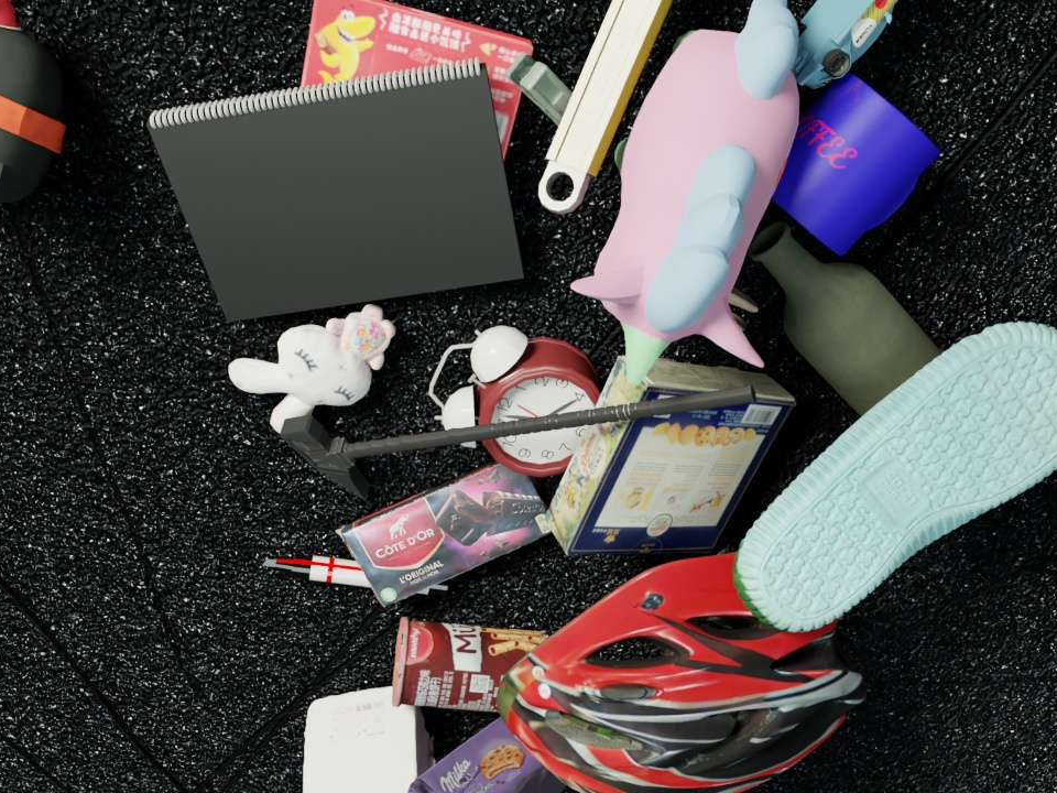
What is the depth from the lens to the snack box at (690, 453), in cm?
72.7
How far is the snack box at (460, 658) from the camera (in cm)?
82.5
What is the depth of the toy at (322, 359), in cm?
70.6
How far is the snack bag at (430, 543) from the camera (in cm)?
78.0
